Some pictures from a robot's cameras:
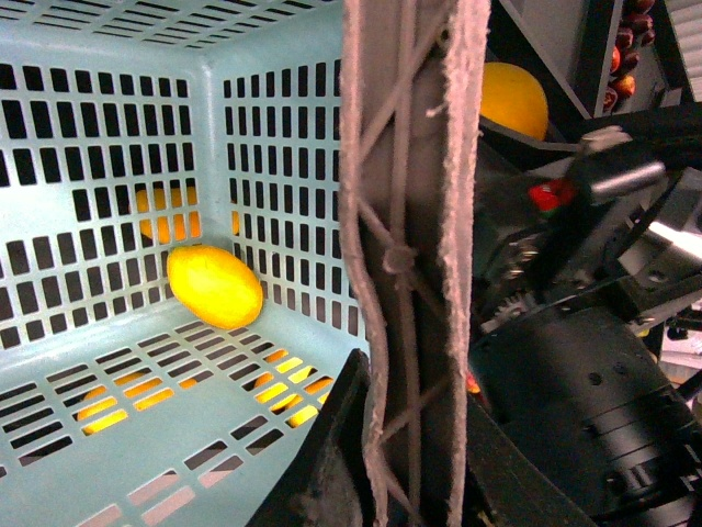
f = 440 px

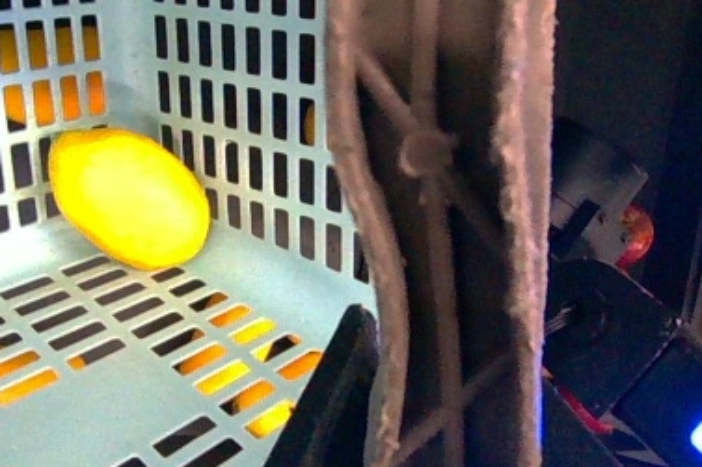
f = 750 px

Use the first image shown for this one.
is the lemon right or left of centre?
left
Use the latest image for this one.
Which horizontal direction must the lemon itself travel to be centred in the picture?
right
